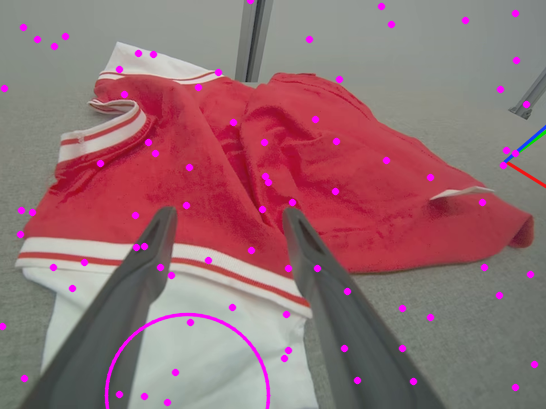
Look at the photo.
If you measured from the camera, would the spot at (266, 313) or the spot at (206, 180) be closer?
The spot at (266, 313)
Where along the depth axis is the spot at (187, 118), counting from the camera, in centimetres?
About 21.0 centimetres
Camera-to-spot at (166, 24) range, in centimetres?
About 53.0 centimetres
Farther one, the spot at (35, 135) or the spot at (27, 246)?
The spot at (35, 135)
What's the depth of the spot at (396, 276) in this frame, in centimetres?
About 19.3 centimetres
